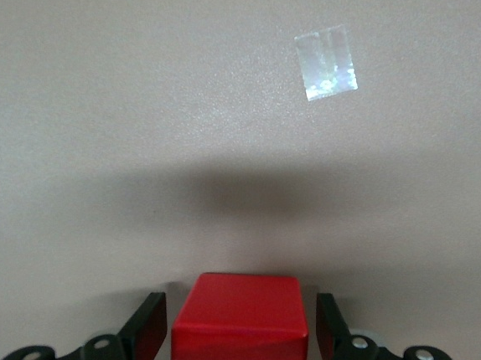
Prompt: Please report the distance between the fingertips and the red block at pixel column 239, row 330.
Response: 5 centimeters away.

